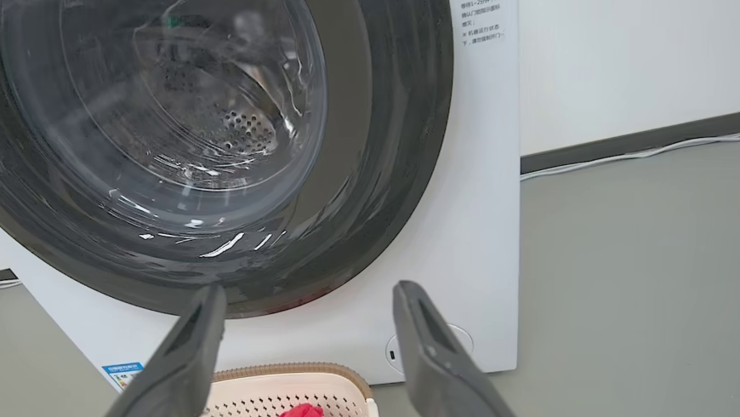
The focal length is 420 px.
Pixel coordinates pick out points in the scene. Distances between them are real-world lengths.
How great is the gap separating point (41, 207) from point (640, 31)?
108.5cm

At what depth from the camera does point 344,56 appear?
0.34 metres

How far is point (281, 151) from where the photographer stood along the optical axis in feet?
1.29

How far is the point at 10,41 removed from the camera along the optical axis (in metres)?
0.34

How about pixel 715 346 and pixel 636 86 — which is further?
pixel 636 86

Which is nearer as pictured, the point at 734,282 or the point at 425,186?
the point at 425,186

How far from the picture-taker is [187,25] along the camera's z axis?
35.4 centimetres

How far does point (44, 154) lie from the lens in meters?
0.40

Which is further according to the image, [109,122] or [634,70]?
[634,70]

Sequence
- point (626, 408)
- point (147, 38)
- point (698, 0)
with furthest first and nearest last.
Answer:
point (698, 0)
point (626, 408)
point (147, 38)

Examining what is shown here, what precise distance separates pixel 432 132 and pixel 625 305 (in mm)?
513

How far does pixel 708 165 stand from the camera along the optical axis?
995mm

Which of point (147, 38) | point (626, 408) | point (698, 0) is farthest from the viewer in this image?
point (698, 0)

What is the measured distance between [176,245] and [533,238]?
701mm

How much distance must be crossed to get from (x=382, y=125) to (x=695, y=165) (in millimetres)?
932

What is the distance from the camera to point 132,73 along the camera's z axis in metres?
0.39

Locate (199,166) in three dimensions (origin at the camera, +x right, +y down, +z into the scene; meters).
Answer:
(-0.176, -0.045, 0.416)

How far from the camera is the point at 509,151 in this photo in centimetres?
41.5

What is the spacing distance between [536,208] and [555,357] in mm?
430

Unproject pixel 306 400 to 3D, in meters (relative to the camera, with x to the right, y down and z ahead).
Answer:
(-0.077, 0.235, 0.484)

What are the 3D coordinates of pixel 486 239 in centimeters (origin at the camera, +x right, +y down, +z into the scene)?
(12.0, 3.4, 46.5)

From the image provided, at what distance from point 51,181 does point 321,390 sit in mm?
384

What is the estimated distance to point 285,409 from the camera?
489 mm
